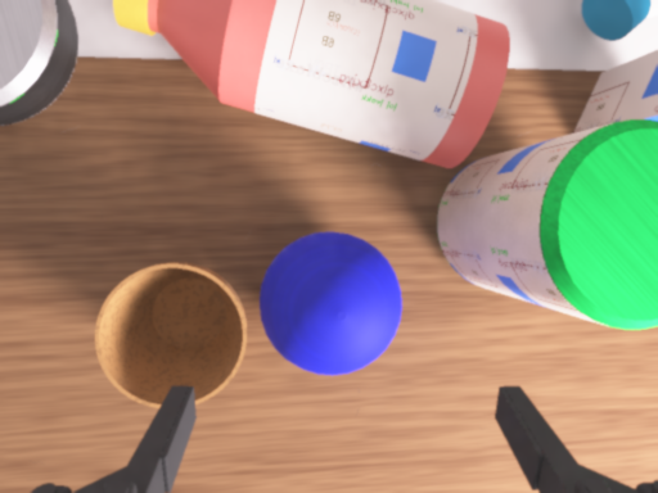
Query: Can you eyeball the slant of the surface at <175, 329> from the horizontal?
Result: 0°
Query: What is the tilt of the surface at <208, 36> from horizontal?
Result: 46°
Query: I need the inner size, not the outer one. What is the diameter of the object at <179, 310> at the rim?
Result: 58 mm
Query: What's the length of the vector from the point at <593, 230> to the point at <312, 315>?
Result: 107 mm
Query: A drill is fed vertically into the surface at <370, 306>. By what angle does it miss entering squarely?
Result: 23°
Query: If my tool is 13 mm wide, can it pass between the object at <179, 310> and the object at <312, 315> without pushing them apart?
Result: no
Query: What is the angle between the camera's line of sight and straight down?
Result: 8°
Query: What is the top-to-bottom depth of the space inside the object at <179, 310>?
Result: 51 mm
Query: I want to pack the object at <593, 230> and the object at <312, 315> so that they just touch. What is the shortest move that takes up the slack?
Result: 36 mm
